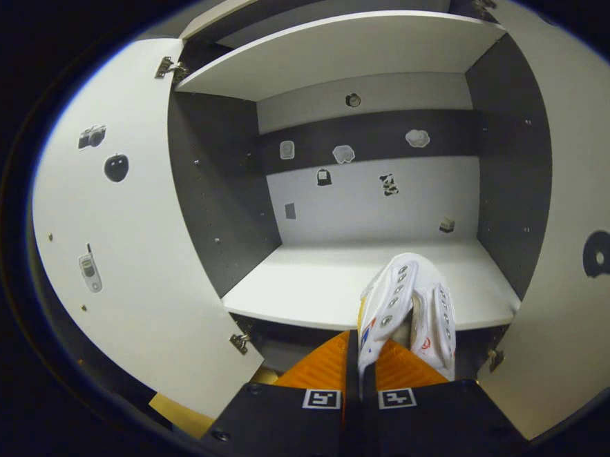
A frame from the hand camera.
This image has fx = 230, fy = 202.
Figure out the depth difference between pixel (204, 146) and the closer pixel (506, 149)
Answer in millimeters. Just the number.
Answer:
154
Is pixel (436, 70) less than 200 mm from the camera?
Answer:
nope
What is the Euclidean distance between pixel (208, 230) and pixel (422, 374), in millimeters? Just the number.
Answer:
382
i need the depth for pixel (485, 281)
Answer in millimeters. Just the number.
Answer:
253
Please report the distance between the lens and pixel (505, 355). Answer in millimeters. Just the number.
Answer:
160
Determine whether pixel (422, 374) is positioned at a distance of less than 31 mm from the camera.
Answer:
nope
